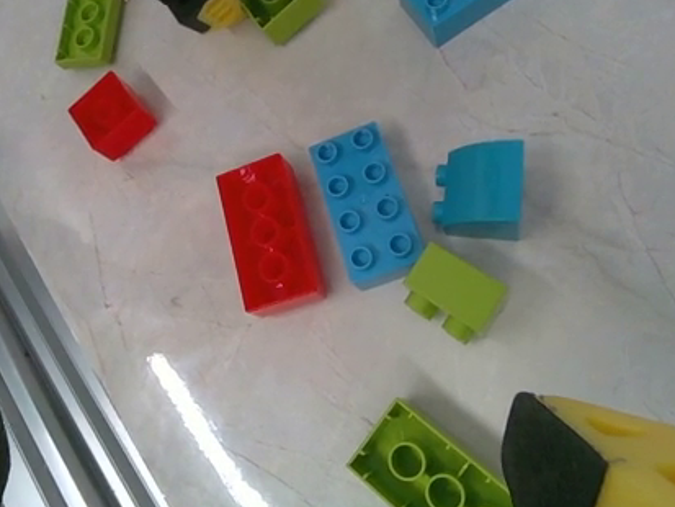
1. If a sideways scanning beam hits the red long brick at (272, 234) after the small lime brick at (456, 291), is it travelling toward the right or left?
left
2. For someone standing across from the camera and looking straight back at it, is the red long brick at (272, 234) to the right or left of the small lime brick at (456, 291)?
right
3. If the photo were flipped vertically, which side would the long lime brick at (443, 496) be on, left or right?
right
